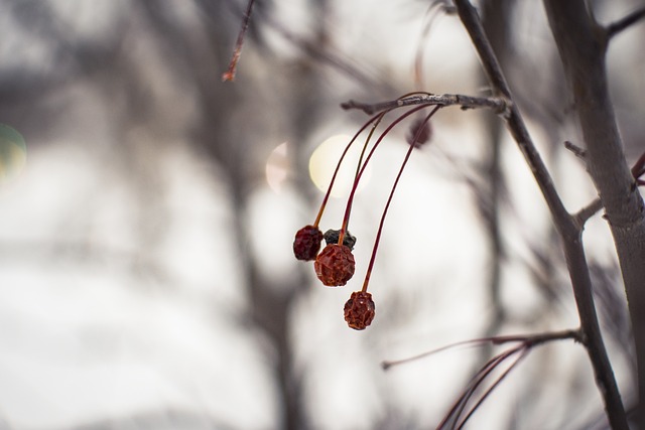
What distance is the berry stalk at pixel 391,194 from the camera at?
A. 11.8 in
B. 1.9 in
C. 6.4 in
D. 3.5 in
C
How far away from the viewer does the thin branch fork at pixel 433,100 sit?
A. 5.6 in
B. 1.5 in
C. 2.9 in
A
Distance of the spot at 628,222 from the lens?
A. 12.8 in
B. 5.9 in
C. 27.4 in
B
How far away does the spot at 564,21 sit from the point where this was shot?
A. 10.3 in
B. 2.9 in
C. 5.5 in
C
Please give distance of the spot at 643,354 from the dried seed pod at pixel 335,265.
A. 0.9 in
B. 4.7 in
C. 1.5 in
D. 2.7 in
D
Estimate how far from the lens the dried seed pod at pixel 335,265 is.
A. 13.1 in
B. 6.5 in
C. 3.3 in
B
how far away is the spot at 643,354 from the camera in this shot
A. 3.2 in
B. 1.7 in
C. 11.3 in
D. 6.1 in
D
Compute the depth of the spot at 587,25 in camera coordinates.
A. 8.5 in
B. 2.2 in
C. 5.4 in
D. 3.5 in
C
